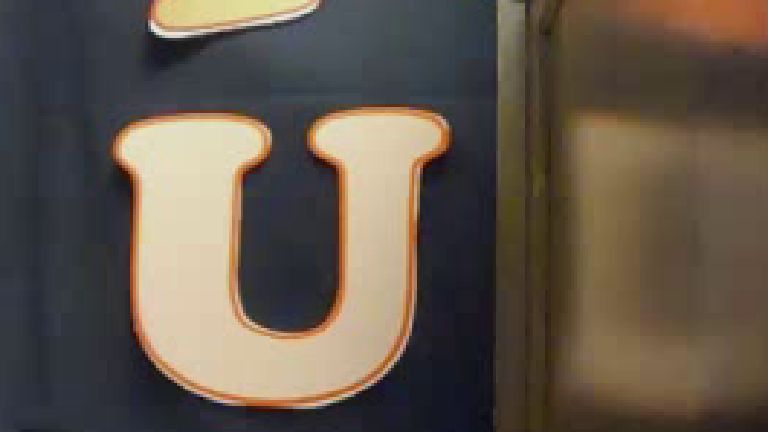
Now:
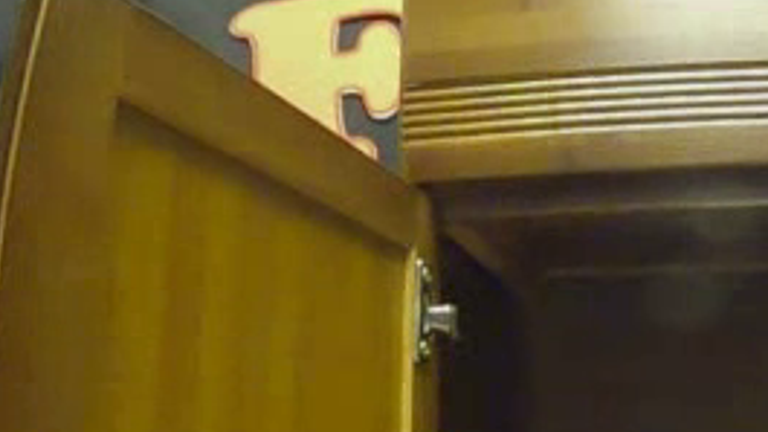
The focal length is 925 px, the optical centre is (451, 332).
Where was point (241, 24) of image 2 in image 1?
out of view
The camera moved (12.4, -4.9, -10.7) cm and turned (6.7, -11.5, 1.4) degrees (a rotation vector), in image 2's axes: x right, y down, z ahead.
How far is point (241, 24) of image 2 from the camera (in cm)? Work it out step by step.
In image 1: out of view, so can't triangulate
Estimated depth: about 112.3 cm
